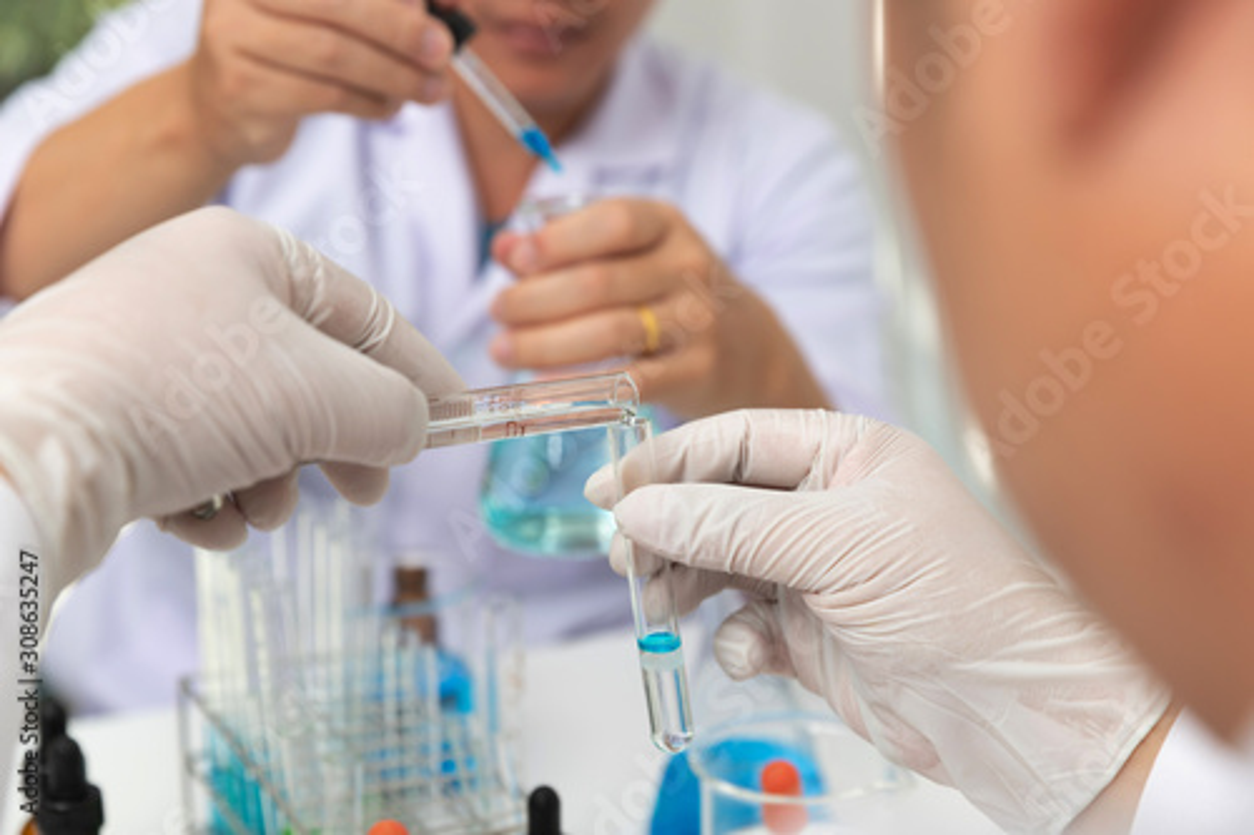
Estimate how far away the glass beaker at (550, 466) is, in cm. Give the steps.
Opposite edges: (529, 199), (548, 556)
Physical span ≈ 30.2 cm
Apparent span = √((548 − 529)² + (556 − 199)²) = 358 px
Focal length ≈ 1250 px
Distance = focal length × physical span ÷ apparent span = 1250 × 30.2 ÷ 358 = 105.4 cm
